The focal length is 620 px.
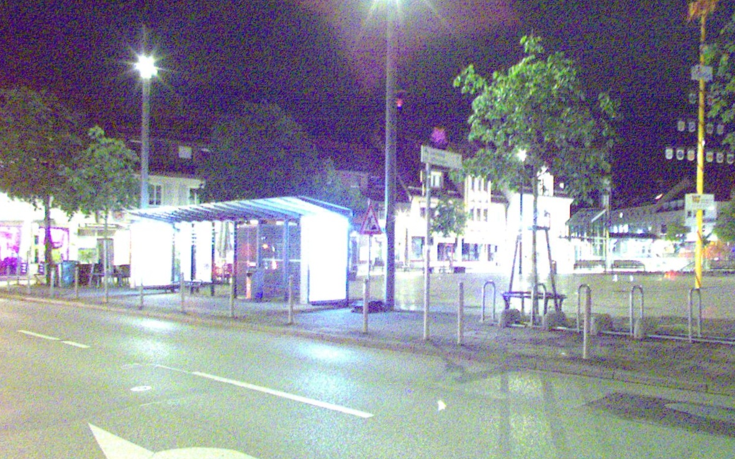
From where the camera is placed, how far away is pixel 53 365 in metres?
7.97

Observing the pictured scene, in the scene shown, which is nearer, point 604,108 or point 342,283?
point 604,108

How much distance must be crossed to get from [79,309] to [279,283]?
530cm

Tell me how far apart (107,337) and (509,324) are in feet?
23.1

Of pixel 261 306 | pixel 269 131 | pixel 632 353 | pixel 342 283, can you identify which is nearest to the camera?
pixel 632 353

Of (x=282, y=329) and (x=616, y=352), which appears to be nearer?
(x=616, y=352)

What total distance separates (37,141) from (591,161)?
25142 millimetres

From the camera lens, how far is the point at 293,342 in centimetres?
1025

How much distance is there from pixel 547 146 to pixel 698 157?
13.7 metres

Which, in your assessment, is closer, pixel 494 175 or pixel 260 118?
pixel 494 175

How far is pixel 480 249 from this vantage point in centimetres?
6244

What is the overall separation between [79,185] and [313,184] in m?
10.6

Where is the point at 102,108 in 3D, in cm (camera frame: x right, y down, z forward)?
(-1775, -786, 4288)

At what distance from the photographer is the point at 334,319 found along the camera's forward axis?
42.0 ft

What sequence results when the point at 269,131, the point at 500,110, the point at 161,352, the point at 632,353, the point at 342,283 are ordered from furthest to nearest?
the point at 269,131 > the point at 342,283 > the point at 500,110 > the point at 161,352 > the point at 632,353

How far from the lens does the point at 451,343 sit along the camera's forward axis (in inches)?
362

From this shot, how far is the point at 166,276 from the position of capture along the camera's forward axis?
68.6 ft

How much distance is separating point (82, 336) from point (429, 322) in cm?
626

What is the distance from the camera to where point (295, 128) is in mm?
34462

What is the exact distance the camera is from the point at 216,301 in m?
18.1

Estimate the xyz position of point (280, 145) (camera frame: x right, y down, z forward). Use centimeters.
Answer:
(-453, -428, 3291)

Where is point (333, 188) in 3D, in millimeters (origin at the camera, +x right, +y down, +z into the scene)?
(-1693, -1985, 31164)

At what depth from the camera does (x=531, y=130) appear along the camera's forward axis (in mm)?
13119
